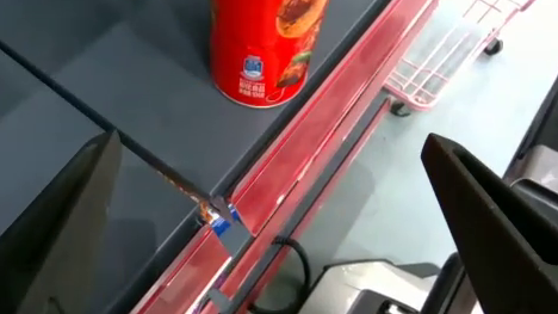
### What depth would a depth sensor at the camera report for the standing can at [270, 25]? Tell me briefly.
The standing can at [270, 25] sits 7.7in from the camera.

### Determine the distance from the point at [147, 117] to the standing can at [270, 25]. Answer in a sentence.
The vector from the point at [147, 117] to the standing can at [270, 25] has a length of 3.8in.

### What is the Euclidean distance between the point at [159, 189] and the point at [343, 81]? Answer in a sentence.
A string stretched from the point at [159, 189] to the point at [343, 81] would measure 5.9in.

